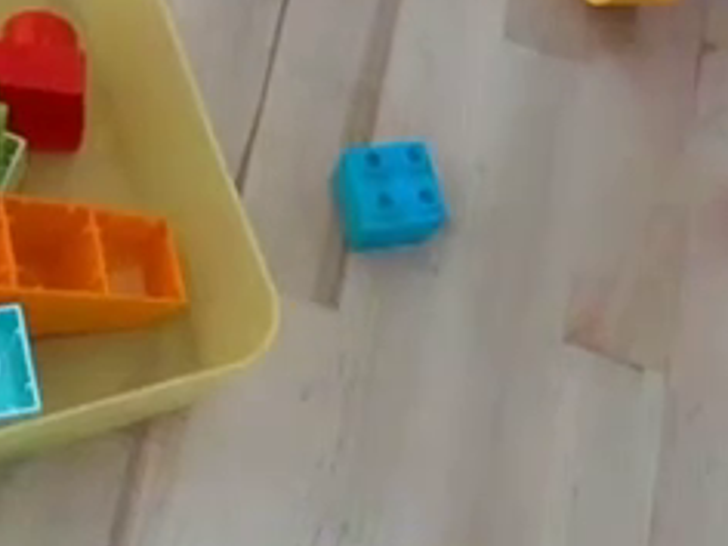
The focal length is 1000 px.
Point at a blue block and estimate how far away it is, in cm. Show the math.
Location: (387, 195)
Edge pixels: (380, 146), (400, 246)
Size in the image = √((400 - 380)² + (246 - 146)²) = 102 px
True size ≈ 3.6 cm
Depth = focal length · true size / size in the image = 1000 · 3.6 / 102 = 35.3 cm
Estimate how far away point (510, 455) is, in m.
0.36
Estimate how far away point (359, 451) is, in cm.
35.3
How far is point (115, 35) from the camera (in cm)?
35.3
